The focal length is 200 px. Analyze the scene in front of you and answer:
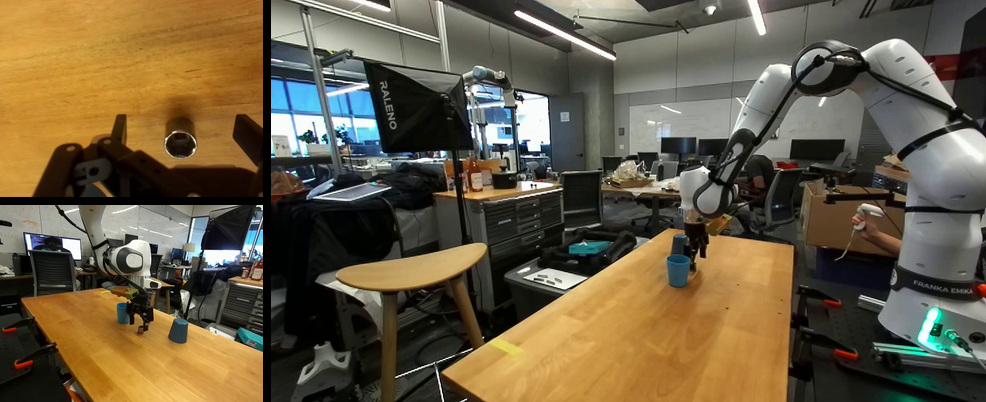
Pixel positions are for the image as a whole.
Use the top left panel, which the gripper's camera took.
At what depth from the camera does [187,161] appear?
0.20 m

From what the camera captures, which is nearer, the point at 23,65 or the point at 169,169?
the point at 169,169

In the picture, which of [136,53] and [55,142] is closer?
[136,53]

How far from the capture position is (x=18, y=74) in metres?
0.20

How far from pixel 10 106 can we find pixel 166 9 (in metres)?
0.18

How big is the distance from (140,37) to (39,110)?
12.7cm

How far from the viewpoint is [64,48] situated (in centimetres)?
18.6

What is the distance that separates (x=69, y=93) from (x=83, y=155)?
103mm

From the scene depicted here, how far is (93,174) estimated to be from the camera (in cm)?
11.5

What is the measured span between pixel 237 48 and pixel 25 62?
0.626 feet

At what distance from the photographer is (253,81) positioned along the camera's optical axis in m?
0.16

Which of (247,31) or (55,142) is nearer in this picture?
(247,31)

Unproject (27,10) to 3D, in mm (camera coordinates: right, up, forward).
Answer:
(-90, 77, 182)

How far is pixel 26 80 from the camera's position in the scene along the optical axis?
0.20 m

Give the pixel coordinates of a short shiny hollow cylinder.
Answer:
(180, 143)

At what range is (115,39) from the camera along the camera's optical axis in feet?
0.57

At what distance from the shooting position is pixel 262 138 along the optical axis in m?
0.12

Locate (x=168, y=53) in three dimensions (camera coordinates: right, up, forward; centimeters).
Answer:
(3.1, 3.8, 16.8)
